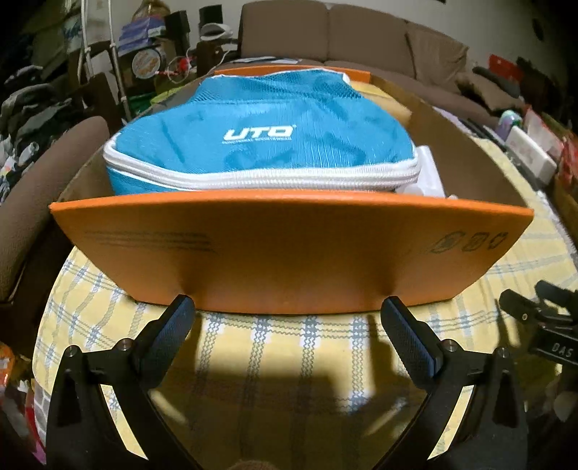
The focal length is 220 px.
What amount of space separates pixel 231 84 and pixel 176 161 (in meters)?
0.14

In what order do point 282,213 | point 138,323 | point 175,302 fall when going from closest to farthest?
point 282,213 < point 175,302 < point 138,323

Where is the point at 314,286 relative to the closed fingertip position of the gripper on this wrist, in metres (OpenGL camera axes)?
(0.012, 0.012, 0.037)

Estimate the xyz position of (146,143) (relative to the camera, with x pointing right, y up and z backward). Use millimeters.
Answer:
(-72, 46, -91)

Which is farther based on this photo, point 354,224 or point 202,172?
point 202,172

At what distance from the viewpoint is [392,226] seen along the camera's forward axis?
2.49 inches

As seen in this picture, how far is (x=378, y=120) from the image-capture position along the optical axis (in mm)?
106

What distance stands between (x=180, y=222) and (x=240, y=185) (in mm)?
33

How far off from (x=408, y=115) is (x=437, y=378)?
224 mm

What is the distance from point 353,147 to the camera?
95 mm

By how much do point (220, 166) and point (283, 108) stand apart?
60mm

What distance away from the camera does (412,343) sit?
0.07 meters

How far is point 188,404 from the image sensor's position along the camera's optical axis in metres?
0.09

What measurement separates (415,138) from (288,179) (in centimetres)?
17.2

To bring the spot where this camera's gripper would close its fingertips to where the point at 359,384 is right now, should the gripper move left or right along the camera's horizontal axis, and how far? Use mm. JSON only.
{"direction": "right", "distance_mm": 40}

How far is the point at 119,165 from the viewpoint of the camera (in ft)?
0.26

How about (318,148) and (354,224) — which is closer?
(354,224)

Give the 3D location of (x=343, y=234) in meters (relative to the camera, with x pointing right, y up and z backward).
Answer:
(0.017, 0.000, -0.067)

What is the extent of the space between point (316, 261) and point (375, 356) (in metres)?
0.08

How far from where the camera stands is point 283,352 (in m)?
0.11

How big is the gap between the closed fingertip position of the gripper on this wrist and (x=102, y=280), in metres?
0.15

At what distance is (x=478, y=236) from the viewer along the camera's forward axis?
6.7 centimetres

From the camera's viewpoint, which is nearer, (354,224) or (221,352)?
(354,224)

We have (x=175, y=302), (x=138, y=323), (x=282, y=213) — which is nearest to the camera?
(x=282, y=213)

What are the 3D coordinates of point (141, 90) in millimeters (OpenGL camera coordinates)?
(-999, 978, -1048)

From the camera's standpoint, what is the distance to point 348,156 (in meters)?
0.09

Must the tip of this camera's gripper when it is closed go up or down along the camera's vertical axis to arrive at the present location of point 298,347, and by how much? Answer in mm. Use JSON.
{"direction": "down", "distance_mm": 29}
